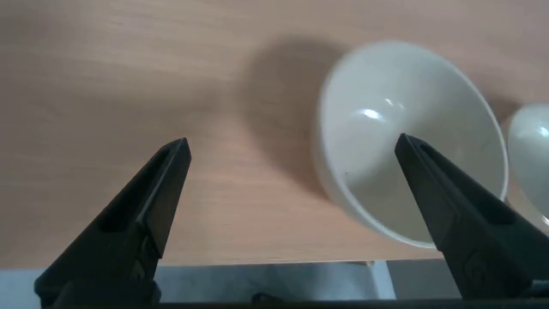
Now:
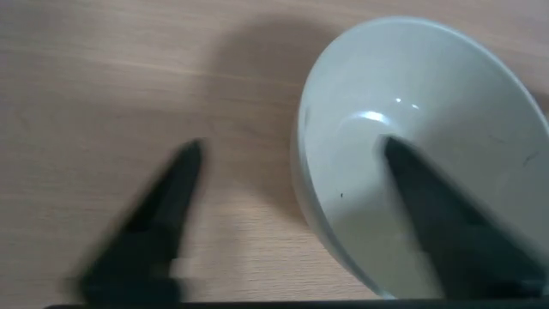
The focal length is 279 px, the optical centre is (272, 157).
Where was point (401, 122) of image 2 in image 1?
[391, 118]
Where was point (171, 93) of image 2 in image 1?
[218, 94]
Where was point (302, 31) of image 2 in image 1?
[314, 48]
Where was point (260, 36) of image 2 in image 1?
[282, 52]
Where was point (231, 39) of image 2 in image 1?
[261, 54]
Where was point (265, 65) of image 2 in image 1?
[287, 75]
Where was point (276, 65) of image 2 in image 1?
[295, 75]
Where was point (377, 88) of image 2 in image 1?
[372, 93]
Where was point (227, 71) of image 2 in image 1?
[259, 79]
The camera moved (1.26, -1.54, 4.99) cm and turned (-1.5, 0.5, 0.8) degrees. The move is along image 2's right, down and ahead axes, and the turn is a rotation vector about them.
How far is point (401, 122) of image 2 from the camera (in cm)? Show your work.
In image 1: (391, 118)
Lens distortion: small
Without the rotation = (391, 118) rotated by (1.5, -0.5, -0.8) degrees = (388, 109)
Disparity in x = 388 - 401 = -13 px
Pixels from centre = 388 - 272 = 116 px
Depth = (focal length * move right - pixels from centre * move ahead) / disparity = (279 * 1.26 - 116 * 4.99) / (-13) = (351.54 - 578.84) / (-13) = -227.3 / (-13) = 17.5 cm
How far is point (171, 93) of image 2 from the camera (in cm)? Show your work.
In image 1: (218, 94)
Lens distortion: small
Without the rotation = (218, 94) rotated by (1.5, -0.5, -0.8) degrees = (214, 87)
Disparity in x = 214 - 171 = 43 px
Pixels from centre = 214 - 272 = -58 px
Depth = (focal length * move right - pixels from centre * move ahead) / disparity = (279 * 1.26 - (-58) * 4.99) / 43 = (351.54 - (-289.42)) / 43 = 640.96 / 43 = 14.9 cm
